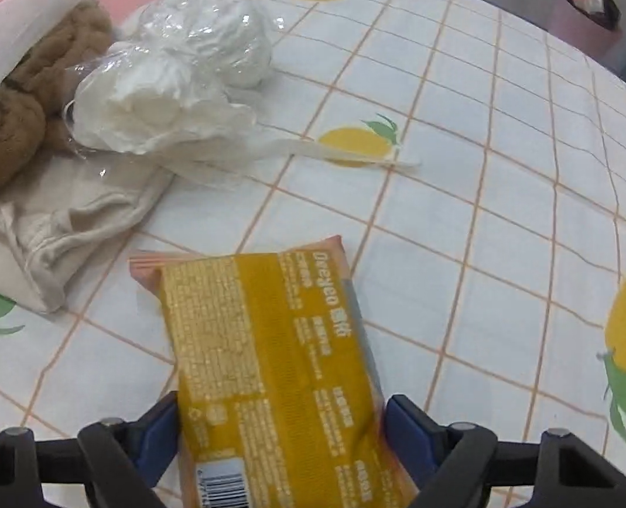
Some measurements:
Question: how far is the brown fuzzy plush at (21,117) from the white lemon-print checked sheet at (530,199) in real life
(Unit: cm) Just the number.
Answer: 27.3

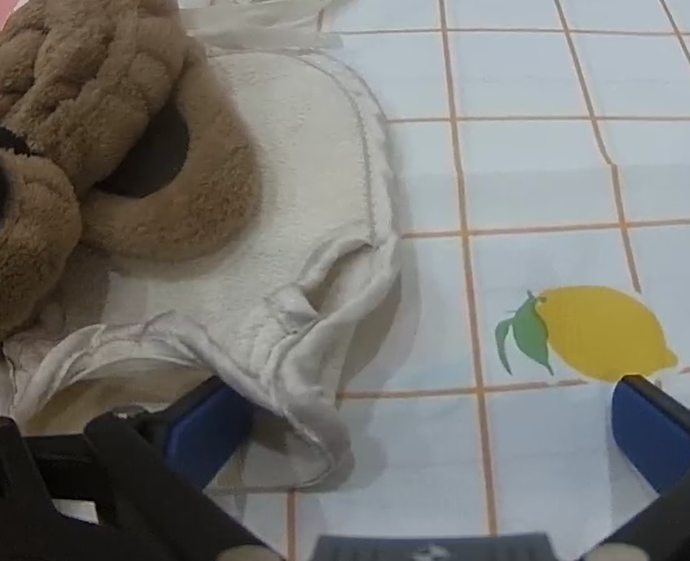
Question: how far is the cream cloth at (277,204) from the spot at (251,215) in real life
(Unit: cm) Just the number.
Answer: 1.0

